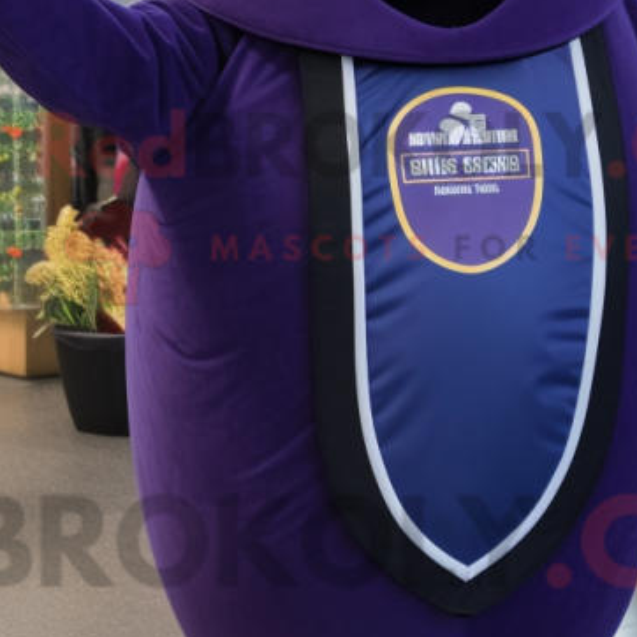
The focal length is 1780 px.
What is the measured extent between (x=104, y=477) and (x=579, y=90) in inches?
131

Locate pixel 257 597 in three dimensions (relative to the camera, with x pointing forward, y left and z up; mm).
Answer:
(2914, 97, -445)

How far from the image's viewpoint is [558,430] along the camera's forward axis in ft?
9.34

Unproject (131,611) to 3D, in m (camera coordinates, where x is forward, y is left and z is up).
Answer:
(4.59, 0.47, -0.73)

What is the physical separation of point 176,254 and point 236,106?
26 cm

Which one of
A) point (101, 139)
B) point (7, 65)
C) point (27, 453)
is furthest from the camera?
point (101, 139)

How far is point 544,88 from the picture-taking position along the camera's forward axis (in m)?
2.84

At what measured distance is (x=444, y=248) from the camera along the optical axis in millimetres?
2777

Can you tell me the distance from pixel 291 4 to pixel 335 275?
43 centimetres

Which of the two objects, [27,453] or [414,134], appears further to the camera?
[27,453]

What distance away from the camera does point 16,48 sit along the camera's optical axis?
2539 mm

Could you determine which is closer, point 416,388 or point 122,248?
point 416,388

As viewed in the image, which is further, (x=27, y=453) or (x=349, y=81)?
(x=27, y=453)

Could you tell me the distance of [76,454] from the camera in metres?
6.22

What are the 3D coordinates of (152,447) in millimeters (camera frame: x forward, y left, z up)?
(3030, 278, -215)

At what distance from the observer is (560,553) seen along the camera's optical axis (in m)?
2.91

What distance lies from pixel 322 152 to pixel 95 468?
3.39 meters

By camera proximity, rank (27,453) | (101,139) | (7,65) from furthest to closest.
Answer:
(101,139) → (27,453) → (7,65)

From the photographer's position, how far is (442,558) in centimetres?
284

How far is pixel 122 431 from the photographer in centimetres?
652

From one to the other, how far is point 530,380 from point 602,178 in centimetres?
36

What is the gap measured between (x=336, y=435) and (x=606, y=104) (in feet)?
2.30

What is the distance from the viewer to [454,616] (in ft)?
9.44
